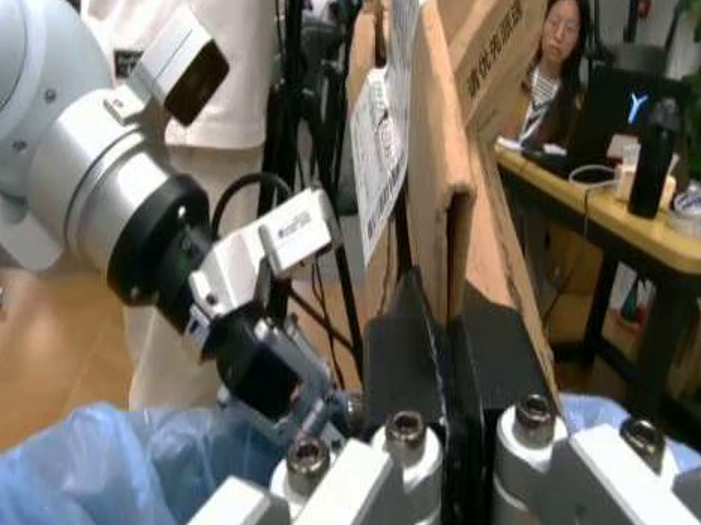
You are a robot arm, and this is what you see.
- Depth reading at point (593, 159)? Answer in mm.
= 1423
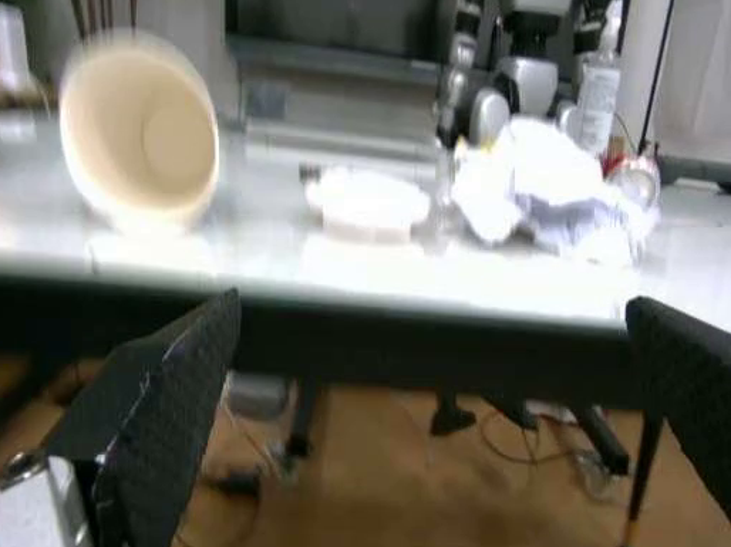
- Depth reading at the cup near (142, 128)? Answer in mm.
= 316
